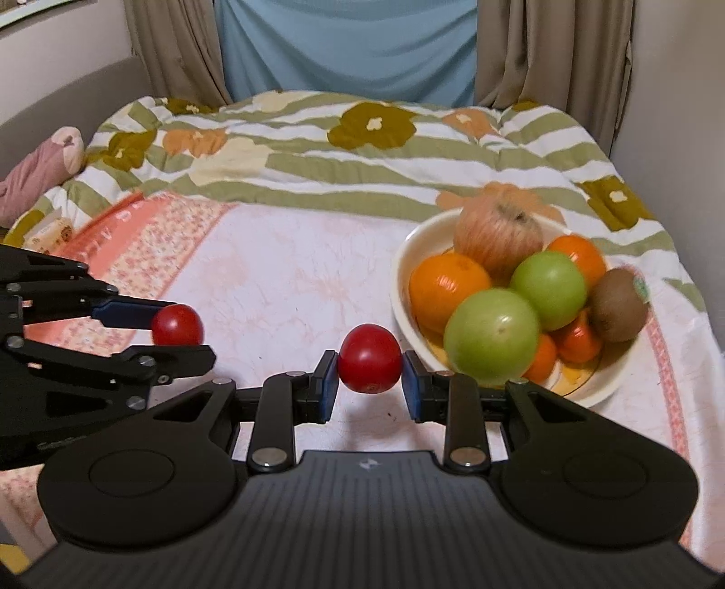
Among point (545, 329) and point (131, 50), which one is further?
point (131, 50)

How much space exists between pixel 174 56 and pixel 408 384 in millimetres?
1693

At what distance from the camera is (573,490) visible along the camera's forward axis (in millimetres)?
42

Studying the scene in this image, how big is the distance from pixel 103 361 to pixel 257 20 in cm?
160.6

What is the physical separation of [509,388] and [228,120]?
1.297 metres

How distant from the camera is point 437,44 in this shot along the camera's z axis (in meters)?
1.112

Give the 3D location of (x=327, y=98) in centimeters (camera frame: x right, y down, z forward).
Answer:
(-13.0, -60.8, 100.2)

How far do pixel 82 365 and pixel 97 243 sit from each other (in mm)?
325

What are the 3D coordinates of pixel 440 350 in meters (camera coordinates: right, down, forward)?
(0.049, 0.046, 0.220)

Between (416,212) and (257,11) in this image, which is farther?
(257,11)

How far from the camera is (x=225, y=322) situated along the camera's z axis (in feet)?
0.820

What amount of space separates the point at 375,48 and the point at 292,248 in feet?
4.201

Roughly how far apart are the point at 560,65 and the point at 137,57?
177.2 cm

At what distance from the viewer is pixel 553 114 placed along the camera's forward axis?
0.856m

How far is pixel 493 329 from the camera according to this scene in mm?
153

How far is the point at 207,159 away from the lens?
843 millimetres

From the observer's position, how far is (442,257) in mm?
223

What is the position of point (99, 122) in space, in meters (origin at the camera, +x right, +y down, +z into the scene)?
(-1.058, -0.634, 0.904)

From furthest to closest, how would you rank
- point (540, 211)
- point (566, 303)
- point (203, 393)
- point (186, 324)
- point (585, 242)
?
1. point (540, 211)
2. point (585, 242)
3. point (566, 303)
4. point (186, 324)
5. point (203, 393)

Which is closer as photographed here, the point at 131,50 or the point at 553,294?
the point at 553,294

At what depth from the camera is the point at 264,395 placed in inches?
3.33

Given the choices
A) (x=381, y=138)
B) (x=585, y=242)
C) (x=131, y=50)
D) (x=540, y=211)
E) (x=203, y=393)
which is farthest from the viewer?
(x=131, y=50)

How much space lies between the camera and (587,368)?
20.0 cm
